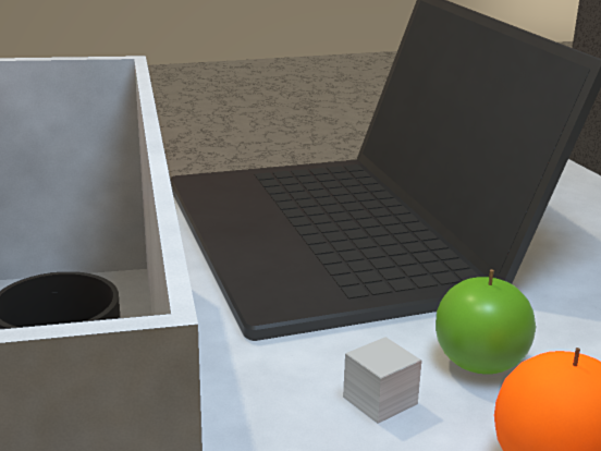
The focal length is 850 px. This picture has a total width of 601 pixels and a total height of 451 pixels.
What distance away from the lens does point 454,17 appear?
0.776 metres

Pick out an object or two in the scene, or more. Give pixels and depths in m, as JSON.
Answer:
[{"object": "block", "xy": [381, 379], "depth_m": 0.494}, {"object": "laptop", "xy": [409, 185], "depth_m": 0.789}]

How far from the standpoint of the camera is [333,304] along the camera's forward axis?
614mm

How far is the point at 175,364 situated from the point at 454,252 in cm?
44.5

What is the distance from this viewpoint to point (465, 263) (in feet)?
2.221

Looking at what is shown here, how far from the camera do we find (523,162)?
64.4 cm

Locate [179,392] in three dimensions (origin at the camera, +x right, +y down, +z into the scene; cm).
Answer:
(-4.1, 5.7, 29.1)

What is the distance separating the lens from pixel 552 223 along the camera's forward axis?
78.4 centimetres

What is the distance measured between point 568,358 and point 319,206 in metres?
0.367

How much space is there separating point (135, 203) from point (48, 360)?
387 millimetres

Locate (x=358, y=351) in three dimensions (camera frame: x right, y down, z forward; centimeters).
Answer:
(3.6, 7.7, 51.9)

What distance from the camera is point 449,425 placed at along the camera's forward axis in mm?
507

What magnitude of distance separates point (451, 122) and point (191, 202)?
0.806 feet

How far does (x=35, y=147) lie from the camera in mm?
623

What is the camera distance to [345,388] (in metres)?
0.526
